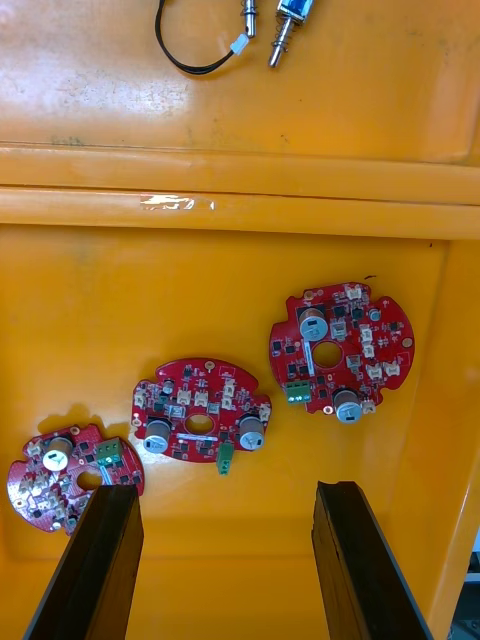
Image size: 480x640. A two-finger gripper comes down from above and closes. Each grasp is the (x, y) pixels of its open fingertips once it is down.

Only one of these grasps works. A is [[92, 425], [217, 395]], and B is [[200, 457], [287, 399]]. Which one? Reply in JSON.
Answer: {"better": "B", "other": "finger_hits_object"}

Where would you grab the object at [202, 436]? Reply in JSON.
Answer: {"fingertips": [[119, 418], [237, 460]]}

